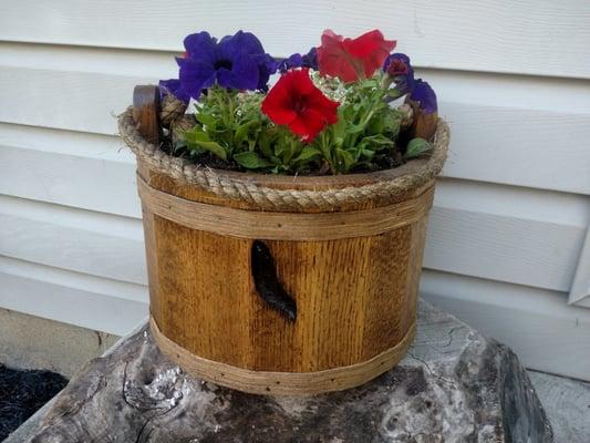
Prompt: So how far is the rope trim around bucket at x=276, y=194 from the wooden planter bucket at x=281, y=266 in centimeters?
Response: 8.3

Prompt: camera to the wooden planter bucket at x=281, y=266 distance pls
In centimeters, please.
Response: 84.5

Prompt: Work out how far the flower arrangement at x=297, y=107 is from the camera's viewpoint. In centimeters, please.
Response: 81.2

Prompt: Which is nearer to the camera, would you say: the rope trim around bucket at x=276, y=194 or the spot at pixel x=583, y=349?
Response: rope trim around bucket at x=276, y=194

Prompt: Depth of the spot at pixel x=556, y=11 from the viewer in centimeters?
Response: 98.4

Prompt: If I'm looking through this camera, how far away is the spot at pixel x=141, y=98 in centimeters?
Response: 89.5

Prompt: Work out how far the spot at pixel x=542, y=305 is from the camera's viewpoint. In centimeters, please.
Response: 114.1

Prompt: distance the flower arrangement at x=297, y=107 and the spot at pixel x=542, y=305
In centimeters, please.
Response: 50.4

